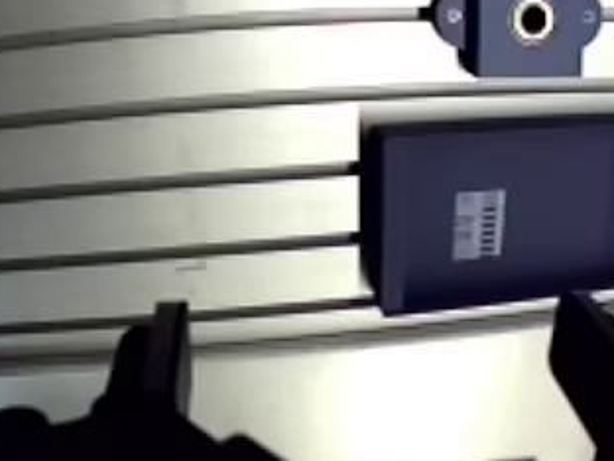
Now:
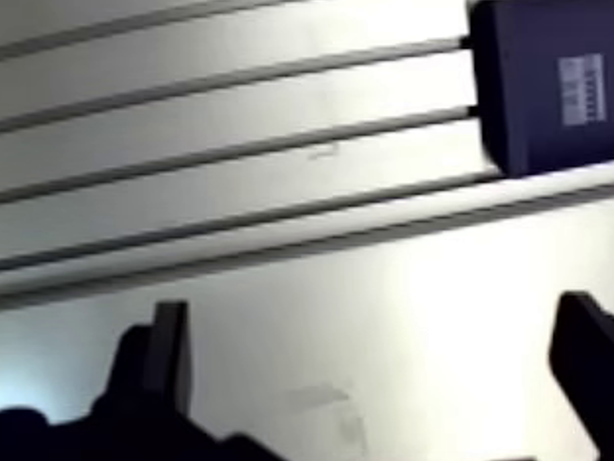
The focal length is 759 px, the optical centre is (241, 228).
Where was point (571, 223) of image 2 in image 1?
[450, 351]
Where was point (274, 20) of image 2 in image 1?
[150, 131]
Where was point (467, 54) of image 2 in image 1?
[354, 180]
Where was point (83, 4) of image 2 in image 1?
out of view
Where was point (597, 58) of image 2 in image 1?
[501, 193]
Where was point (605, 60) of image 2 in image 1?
[508, 195]
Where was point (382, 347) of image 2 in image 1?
hidden
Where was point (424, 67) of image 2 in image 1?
[305, 190]
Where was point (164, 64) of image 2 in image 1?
[36, 165]
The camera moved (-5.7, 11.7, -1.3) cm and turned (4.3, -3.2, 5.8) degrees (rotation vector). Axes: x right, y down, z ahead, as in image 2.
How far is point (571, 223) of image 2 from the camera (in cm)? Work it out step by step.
In image 1: (450, 351)
Lens distortion: too large to triangulate
Depth by eye ≈ 54.0 cm
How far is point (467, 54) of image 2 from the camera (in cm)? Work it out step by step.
In image 1: (354, 180)
Lens distortion: too large to triangulate
Depth by eye ≈ 50.2 cm
